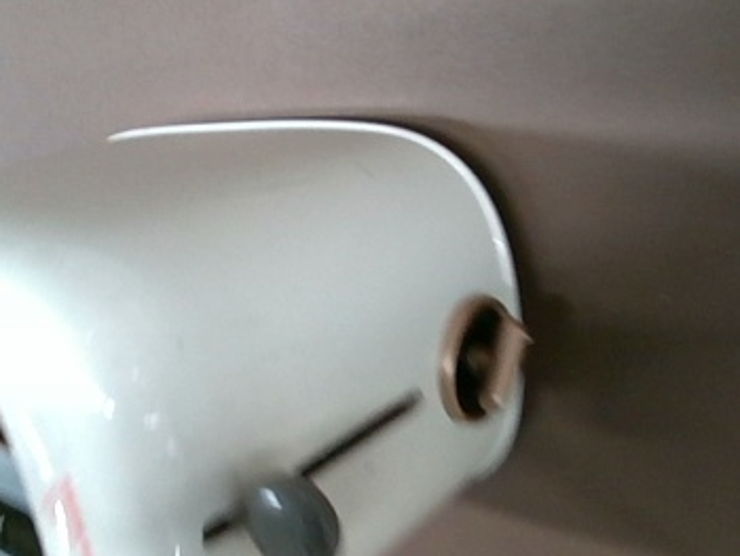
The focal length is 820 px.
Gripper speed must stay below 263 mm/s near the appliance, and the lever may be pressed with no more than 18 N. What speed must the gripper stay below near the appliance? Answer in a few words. Below 263 mm/s
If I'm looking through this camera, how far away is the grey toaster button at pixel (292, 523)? About 16.8 centimeters
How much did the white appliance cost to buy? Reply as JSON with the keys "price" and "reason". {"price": null, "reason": "The photo does not show what the appliance cost."}
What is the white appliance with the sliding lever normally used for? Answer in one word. Toasting
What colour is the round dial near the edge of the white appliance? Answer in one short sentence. The dial is a coppery brown.
